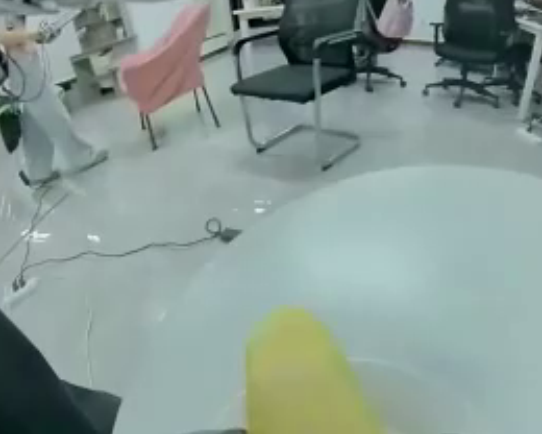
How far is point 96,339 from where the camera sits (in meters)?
1.050

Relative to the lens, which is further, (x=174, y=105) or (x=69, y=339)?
(x=174, y=105)

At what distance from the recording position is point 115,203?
1.745 m

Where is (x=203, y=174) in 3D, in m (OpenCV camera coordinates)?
(-0.378, -0.240, 1.803)

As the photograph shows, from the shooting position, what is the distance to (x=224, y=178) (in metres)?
1.731

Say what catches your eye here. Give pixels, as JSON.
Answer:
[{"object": "white plate", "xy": [474, 426]}]

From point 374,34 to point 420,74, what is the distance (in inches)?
35.34

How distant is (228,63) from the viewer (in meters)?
4.161

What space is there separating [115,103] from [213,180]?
104.80 inches

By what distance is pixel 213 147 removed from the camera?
81.04 inches

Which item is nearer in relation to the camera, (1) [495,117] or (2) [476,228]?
(2) [476,228]

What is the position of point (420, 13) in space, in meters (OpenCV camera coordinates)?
(2.000, -3.097, 4.022)

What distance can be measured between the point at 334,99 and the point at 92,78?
320.3 cm

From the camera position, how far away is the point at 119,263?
52.79 inches

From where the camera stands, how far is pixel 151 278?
123.7cm

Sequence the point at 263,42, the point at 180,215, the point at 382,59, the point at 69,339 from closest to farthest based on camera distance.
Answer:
1. the point at 69,339
2. the point at 180,215
3. the point at 382,59
4. the point at 263,42

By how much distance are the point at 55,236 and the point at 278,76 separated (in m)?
1.427

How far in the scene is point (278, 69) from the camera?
1663 millimetres
